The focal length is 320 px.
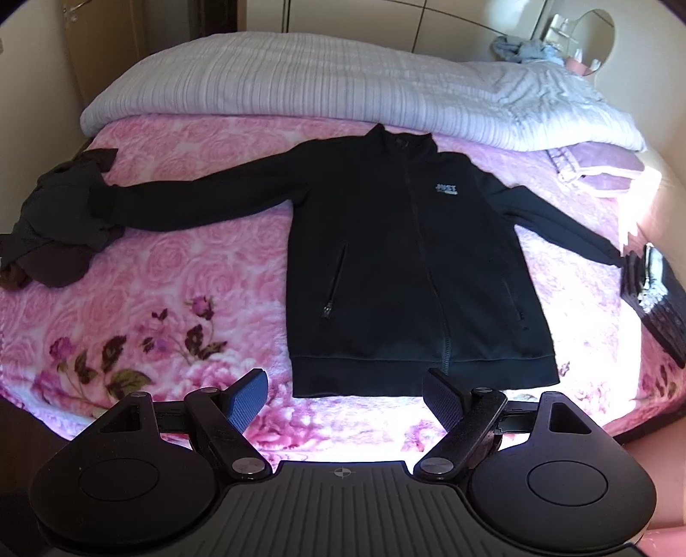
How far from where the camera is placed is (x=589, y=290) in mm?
609

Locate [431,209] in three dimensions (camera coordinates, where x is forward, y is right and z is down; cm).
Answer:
(64.6, 19.9, -18.6)

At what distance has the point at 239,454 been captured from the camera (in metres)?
0.06

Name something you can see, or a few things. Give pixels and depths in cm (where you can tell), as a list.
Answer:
- pink rose blanket (171,279): 49.6 cm
- folded white quilt (322,86): 73.4 cm
- black zip jacket (407,256): 56.8 cm
- lilac pillow (600,167)

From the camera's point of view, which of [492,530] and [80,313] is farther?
[80,313]

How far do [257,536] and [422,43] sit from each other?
2508mm

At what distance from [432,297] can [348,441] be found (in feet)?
0.90

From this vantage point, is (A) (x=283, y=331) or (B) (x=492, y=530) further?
(A) (x=283, y=331)

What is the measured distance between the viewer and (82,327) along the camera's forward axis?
41.8cm

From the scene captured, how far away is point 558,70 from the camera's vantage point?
885 mm

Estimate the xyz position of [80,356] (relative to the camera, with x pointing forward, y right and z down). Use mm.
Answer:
(396, -425, 98)

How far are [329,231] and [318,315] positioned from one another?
6.67 inches

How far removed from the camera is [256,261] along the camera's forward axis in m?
0.54

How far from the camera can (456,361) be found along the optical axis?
1.578 feet

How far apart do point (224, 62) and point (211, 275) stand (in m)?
0.69

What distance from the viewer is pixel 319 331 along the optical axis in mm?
478

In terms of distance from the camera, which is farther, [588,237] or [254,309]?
[588,237]

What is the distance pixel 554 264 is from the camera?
63.1cm
